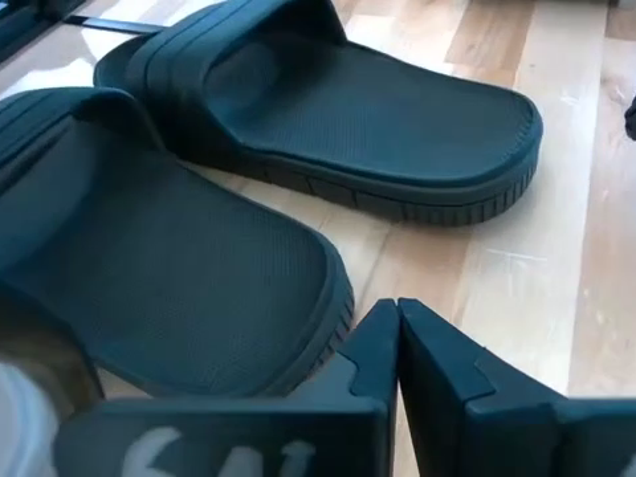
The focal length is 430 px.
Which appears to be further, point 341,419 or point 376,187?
point 376,187

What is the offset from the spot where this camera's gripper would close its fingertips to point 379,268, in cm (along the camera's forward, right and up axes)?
(7.0, 0.5, 0.8)

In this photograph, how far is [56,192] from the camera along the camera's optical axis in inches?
7.46

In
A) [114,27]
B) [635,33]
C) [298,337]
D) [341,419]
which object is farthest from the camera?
[114,27]

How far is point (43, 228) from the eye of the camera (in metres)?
0.184

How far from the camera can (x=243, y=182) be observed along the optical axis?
22.4 centimetres

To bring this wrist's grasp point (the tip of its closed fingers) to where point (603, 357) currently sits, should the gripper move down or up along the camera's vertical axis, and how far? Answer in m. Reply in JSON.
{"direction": "down", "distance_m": 0.021}

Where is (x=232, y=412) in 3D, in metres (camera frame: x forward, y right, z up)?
(0.034, -0.007, -0.014)

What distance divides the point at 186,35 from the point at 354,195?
0.368 feet

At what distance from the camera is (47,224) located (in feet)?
0.606

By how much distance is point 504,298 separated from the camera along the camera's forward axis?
160 mm

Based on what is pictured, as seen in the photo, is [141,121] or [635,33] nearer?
[141,121]

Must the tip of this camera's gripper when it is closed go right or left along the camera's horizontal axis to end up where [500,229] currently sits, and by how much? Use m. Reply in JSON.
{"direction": "right", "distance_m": 0.058}

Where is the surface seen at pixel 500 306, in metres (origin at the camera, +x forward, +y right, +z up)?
(0.158, 0.070, -0.026)

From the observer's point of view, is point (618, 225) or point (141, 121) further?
point (141, 121)

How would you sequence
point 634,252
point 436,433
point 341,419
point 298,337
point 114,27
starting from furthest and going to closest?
point 114,27 → point 634,252 → point 298,337 → point 436,433 → point 341,419

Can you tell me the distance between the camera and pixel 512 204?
0.174 m

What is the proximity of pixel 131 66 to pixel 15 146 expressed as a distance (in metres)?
0.066

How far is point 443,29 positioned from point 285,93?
13.7 centimetres

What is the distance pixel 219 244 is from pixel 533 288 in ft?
0.402

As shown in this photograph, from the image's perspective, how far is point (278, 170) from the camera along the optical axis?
0.197m

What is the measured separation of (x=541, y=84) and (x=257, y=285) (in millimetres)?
196

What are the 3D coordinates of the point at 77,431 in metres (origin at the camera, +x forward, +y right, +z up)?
(0.035, -0.019, -0.015)

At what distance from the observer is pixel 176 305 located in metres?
0.153

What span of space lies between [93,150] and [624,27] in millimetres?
311

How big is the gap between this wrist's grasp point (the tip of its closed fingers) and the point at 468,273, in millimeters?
73

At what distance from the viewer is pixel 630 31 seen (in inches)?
9.75
